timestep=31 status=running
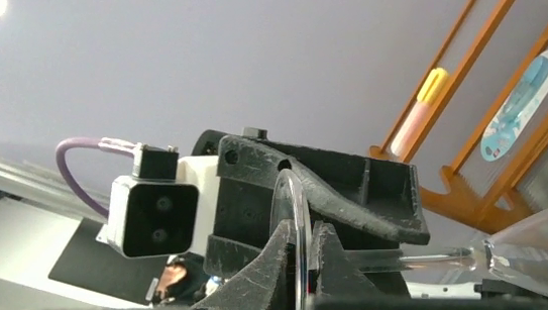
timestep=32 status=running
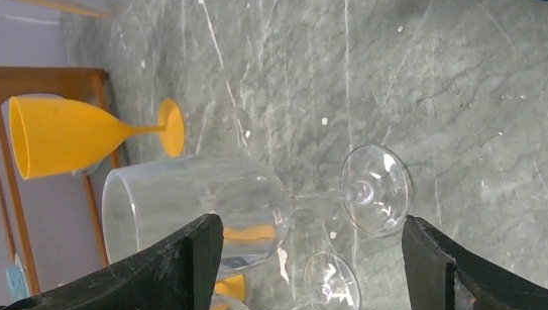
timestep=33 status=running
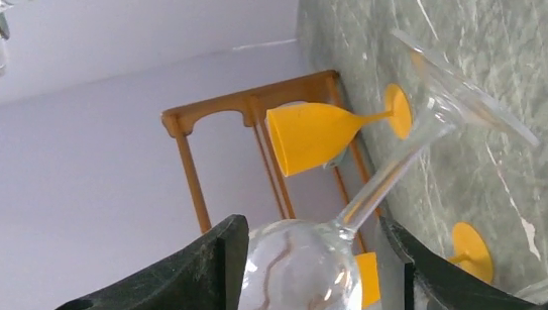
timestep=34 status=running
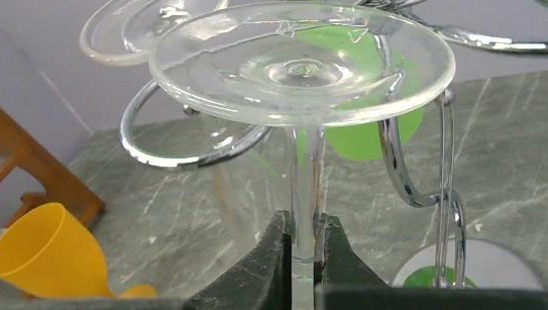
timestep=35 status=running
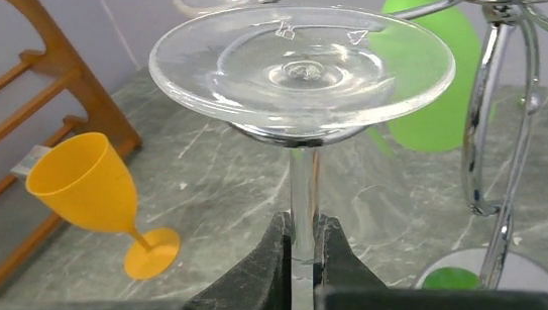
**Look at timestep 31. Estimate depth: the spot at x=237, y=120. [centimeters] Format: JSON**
{"answer_cm": 73.1}

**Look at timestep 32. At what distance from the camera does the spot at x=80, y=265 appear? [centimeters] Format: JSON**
{"answer_cm": 80.5}

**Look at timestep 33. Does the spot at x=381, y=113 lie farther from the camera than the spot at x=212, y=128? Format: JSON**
{"answer": false}

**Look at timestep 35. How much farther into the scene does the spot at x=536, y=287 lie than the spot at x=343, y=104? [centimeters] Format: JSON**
{"answer_cm": 25.5}

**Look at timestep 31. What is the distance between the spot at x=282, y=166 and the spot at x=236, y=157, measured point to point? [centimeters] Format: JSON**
{"answer_cm": 2.9}

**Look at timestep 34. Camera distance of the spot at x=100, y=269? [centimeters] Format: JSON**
{"answer_cm": 49.4}

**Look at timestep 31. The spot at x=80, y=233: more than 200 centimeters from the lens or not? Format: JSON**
{"answer": false}

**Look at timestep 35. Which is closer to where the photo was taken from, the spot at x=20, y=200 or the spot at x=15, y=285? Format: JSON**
{"answer": "spot at x=15, y=285"}

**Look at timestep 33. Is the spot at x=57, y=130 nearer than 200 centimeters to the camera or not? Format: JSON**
{"answer": true}

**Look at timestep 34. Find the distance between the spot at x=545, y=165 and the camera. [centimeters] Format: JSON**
{"answer_cm": 45.0}

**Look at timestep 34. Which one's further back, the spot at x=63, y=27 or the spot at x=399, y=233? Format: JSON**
{"answer": "spot at x=63, y=27"}

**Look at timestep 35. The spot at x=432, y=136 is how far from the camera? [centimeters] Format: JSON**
{"answer_cm": 30.5}

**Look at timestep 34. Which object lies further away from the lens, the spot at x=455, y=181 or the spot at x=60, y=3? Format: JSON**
{"answer": "spot at x=60, y=3"}

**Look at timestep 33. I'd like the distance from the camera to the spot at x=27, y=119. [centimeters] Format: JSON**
{"answer_cm": 96.4}

